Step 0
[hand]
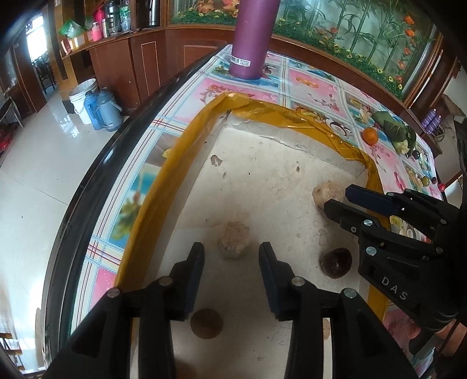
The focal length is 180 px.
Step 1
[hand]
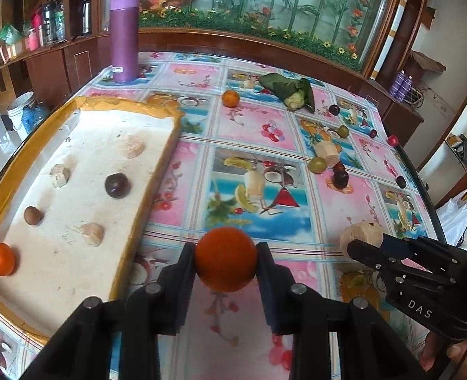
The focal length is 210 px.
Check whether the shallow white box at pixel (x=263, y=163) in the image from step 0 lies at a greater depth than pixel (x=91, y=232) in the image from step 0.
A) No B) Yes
B
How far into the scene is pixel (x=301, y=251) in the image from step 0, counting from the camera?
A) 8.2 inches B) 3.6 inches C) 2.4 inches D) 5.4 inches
D
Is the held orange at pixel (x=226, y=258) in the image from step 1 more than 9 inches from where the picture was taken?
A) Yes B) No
B
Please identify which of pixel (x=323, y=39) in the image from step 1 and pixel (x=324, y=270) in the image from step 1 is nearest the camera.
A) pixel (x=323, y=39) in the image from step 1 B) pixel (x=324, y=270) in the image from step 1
B
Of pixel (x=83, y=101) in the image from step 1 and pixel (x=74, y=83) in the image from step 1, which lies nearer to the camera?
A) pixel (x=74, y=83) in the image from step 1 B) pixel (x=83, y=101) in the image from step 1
B
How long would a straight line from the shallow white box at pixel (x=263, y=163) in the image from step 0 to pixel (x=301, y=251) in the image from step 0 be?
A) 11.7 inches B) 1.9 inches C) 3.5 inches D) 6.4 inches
C
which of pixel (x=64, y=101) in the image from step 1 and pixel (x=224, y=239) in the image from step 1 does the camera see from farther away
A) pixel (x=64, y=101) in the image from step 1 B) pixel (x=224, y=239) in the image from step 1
A
